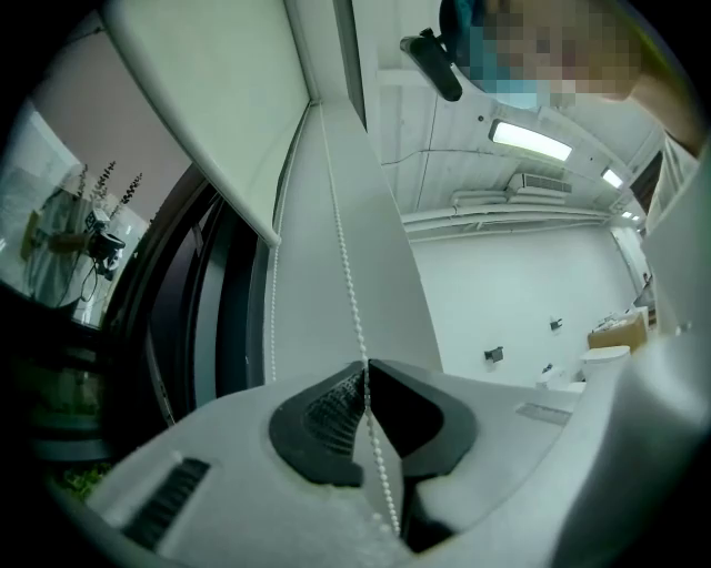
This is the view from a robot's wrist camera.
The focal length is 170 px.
1. Compute the depth of the spot at pixel column 408, row 203 in camera coordinates. In inches, please.
69.0 inches
2. Compute the depth of the spot at pixel column 502, row 184 in camera coordinates. In inches, please.
57.1 inches
3. Compute the depth of the spot at pixel column 262, row 291 in camera coordinates. In inches, please.
9.0 inches
4. Compute the depth of the spot at pixel column 331, row 182 in camera coordinates. In inches, please.
12.2 inches
5. Compute the depth of the spot at pixel column 243, row 333 in camera coordinates. In inches, please.
7.1 inches
6. Compute the depth of the spot at pixel column 434, row 275 in camera coordinates. In inches, please.
67.9 inches
7. Let me know whether the spot at pixel column 350, row 330 is farther from the camera than 10 inches. (Y/N)
N
